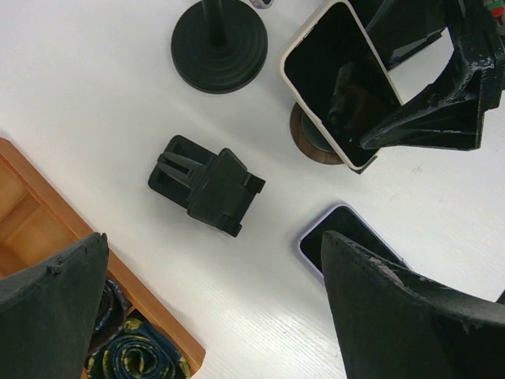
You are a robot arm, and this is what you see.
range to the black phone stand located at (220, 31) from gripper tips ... 30.4 centimeters.
